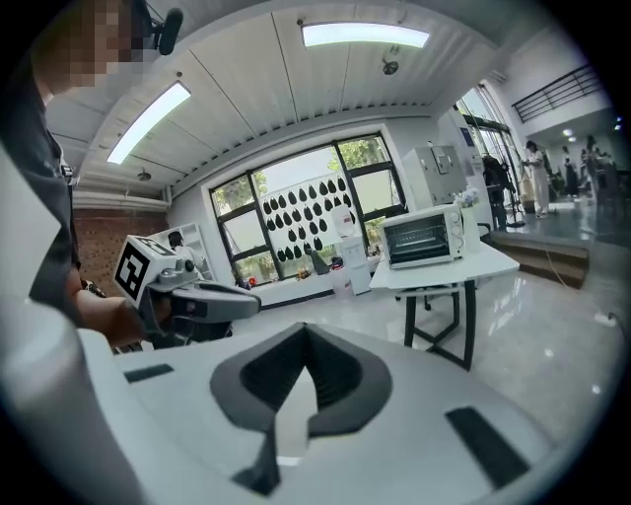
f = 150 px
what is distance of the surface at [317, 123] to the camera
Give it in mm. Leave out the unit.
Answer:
2008
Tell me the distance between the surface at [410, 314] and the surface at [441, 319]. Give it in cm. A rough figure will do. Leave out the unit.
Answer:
73
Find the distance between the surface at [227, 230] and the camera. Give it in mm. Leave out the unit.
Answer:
2772
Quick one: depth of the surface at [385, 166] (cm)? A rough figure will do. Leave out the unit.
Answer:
238
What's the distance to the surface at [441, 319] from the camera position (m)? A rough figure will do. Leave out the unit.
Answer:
1.03
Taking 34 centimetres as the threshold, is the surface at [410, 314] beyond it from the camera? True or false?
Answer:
True.
